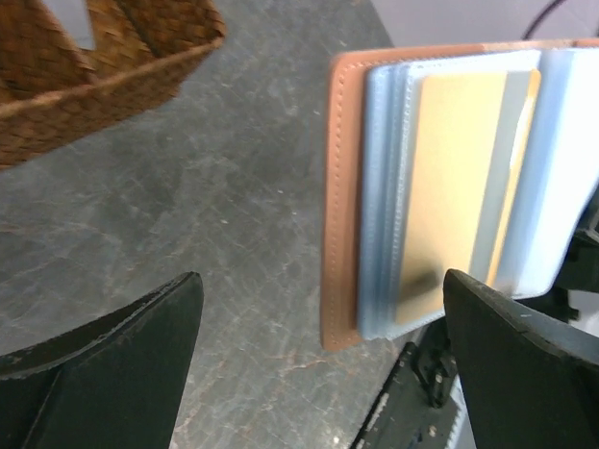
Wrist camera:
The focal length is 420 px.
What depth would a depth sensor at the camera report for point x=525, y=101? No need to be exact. Depth: 134mm.
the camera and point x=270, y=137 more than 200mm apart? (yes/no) yes
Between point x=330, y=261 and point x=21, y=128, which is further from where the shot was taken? Probably point x=21, y=128.
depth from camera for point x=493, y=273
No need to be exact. Roughly 164mm from the viewpoint.
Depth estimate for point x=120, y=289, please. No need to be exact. Maybe 268mm.
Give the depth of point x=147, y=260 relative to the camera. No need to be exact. Roughly 285mm.
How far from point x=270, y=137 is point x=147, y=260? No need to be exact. Looks like 172mm.
